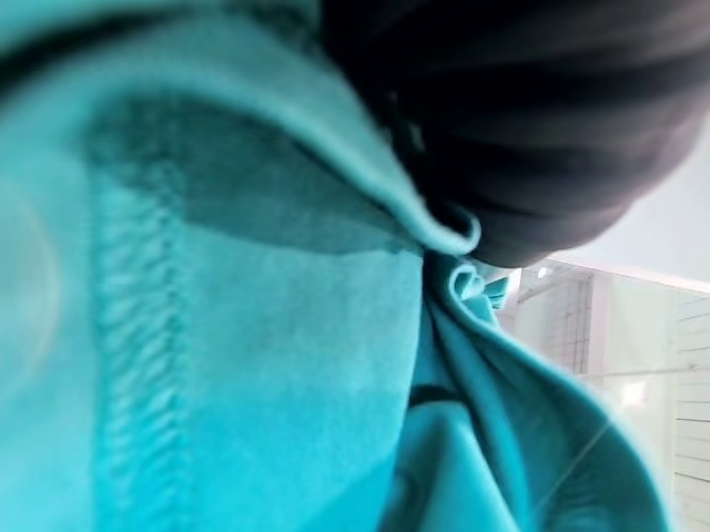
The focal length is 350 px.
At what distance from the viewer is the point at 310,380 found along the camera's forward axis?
0.219ft

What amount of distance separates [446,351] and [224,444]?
2.05 inches

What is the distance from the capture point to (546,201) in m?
0.075

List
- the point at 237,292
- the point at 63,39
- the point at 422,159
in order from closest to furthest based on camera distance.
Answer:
the point at 63,39 → the point at 237,292 → the point at 422,159

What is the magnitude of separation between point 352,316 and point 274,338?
0.017 meters

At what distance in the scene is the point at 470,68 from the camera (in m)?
0.059

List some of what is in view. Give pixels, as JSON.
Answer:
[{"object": "teal cloth", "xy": [256, 367]}]

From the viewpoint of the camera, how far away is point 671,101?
56 millimetres

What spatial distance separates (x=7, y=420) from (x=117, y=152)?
0.044 meters

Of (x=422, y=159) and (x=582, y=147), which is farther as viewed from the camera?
(x=422, y=159)

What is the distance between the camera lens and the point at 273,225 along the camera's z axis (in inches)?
2.89

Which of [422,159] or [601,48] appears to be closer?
[601,48]

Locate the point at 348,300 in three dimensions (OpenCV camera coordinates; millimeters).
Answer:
(-3, 3, 74)

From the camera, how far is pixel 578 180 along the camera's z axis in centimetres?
6.9

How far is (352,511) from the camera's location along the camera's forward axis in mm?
65

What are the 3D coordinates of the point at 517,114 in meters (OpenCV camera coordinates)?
(0.027, -0.030, 0.060)

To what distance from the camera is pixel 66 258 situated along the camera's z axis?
6.1 centimetres

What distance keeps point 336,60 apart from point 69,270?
0.204 feet
